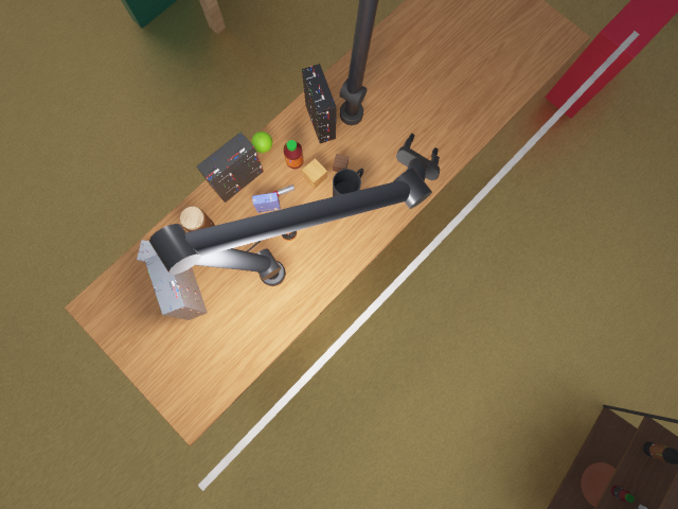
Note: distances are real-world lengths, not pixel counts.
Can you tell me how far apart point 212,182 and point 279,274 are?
333 millimetres

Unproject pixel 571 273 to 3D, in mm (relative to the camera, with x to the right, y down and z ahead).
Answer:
(1233, 98, 2399)

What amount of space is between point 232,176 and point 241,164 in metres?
0.048

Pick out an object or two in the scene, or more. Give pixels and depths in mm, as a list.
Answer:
- jar [195,218]: 1320 mm
- bottle [293,154]: 1407 mm
- box [266,203]: 1388 mm

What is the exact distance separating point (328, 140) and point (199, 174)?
3.967 feet

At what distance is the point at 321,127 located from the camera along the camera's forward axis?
4.634 ft

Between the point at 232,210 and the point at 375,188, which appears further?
the point at 232,210

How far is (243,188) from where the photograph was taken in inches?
58.30

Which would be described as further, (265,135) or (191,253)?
(265,135)

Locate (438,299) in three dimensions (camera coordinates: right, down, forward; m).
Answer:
(0.516, 0.235, 2.359)

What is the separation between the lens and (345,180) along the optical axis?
1.485 m

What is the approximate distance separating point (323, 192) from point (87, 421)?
1.719 meters

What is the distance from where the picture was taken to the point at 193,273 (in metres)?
1.415

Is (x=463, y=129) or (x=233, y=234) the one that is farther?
(x=463, y=129)

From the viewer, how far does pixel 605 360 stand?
2310mm

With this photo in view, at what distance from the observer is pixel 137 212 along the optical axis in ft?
7.971

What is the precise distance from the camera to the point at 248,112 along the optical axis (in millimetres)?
2558

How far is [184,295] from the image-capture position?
1221 mm
